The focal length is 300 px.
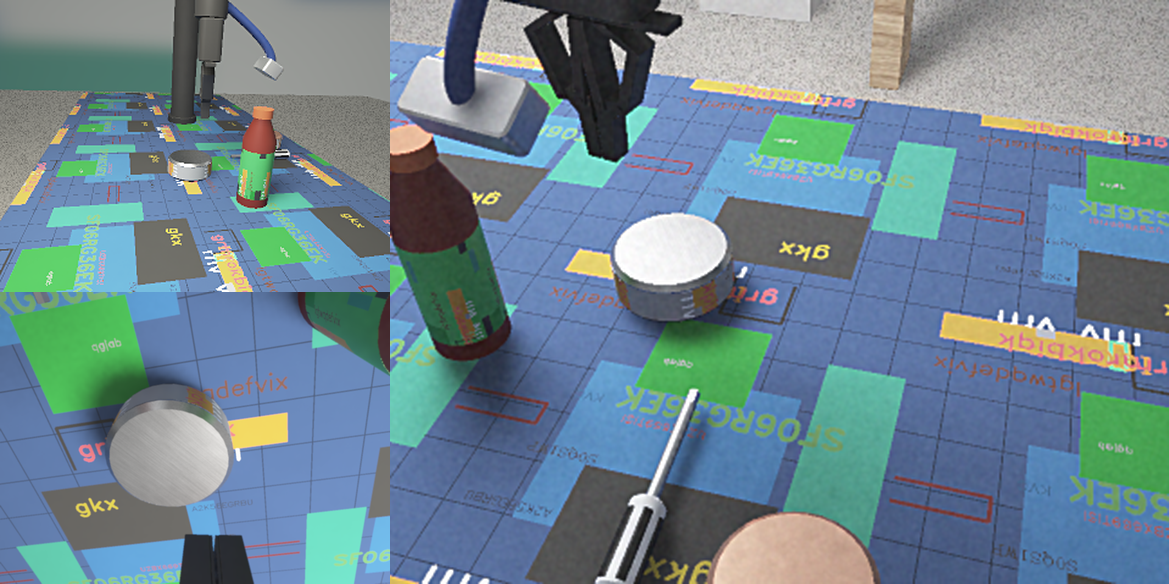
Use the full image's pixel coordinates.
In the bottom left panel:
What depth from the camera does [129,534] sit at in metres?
0.283

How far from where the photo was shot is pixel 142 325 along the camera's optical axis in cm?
18.6

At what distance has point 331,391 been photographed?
20.8cm

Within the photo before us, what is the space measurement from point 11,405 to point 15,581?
0.214 metres

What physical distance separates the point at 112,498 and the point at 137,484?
65mm

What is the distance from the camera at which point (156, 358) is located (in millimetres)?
197

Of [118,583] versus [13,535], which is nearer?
[13,535]

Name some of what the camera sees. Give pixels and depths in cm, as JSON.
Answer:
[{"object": "can", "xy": [170, 446], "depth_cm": 19.0}]

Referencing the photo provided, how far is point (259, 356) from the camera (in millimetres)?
196

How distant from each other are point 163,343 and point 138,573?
237mm

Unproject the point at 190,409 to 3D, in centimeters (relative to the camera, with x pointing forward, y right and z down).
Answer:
(17.9, -0.3, -1.7)

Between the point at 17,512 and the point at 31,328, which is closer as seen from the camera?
the point at 31,328

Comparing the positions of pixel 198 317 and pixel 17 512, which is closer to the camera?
pixel 198 317

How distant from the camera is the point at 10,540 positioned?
0.945 feet

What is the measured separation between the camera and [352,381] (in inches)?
8.04

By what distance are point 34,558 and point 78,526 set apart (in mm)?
70

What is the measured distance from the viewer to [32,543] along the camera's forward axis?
290 millimetres

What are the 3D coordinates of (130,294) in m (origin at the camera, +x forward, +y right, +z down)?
(0.178, -0.038, -0.084)
